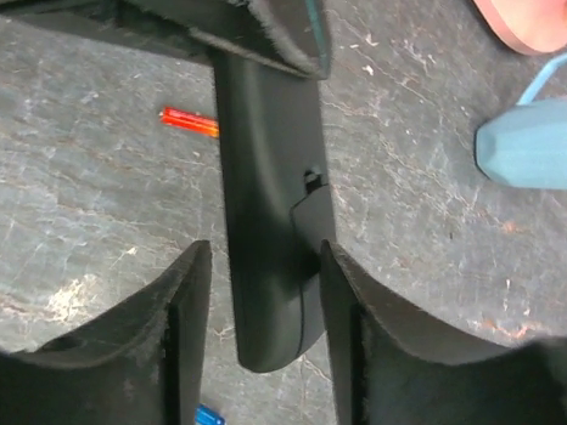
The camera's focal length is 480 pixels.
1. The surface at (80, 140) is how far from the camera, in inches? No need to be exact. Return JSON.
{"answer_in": 11}
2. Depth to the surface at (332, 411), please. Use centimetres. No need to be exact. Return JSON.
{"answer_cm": 37}
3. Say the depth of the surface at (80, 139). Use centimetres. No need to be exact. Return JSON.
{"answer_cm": 27}
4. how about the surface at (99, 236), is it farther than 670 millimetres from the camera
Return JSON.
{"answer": false}
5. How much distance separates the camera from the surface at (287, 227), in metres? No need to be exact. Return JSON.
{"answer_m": 0.14}
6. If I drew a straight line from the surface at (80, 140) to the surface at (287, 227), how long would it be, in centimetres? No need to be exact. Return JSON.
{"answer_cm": 18}
